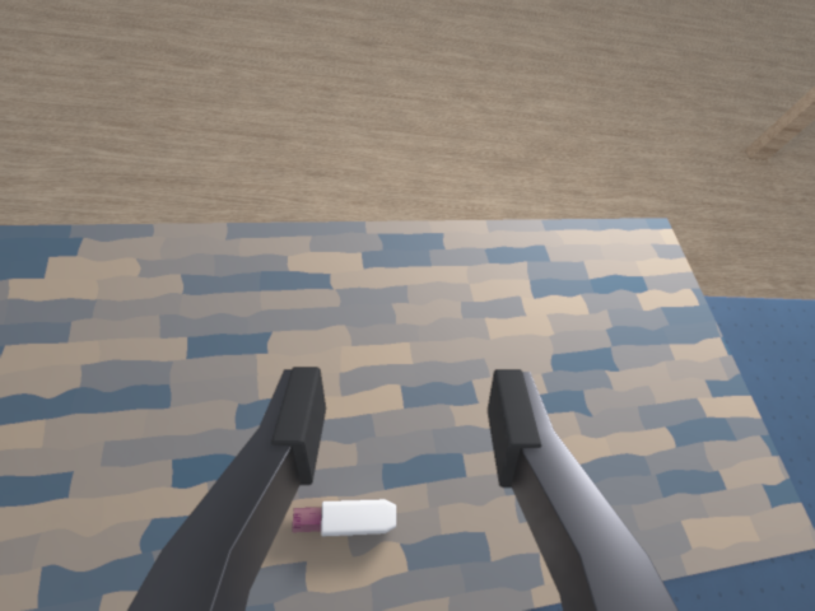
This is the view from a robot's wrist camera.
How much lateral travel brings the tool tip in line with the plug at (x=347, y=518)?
left 3.2 cm
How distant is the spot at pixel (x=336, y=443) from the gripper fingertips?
14.9 cm
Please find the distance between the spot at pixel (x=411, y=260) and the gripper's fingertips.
20.8 cm
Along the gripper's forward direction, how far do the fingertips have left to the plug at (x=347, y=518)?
2.7 cm
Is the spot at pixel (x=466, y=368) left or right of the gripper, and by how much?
right 3.9 cm
